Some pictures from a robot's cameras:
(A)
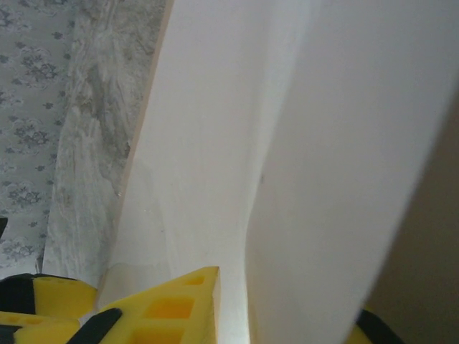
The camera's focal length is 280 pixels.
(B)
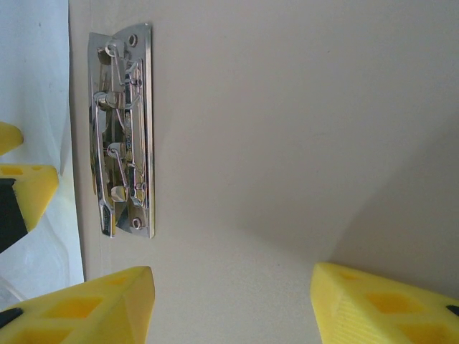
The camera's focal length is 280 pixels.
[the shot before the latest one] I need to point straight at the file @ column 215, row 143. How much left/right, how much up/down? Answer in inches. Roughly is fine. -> 0 inches left and 1 inch up
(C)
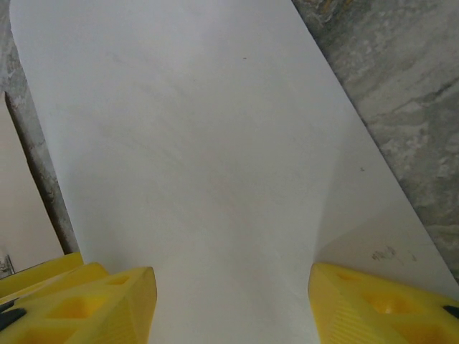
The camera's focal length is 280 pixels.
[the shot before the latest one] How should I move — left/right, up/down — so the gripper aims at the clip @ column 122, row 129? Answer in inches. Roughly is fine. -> 2 inches left and 1 inch up
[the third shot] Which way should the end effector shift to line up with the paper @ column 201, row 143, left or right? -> left
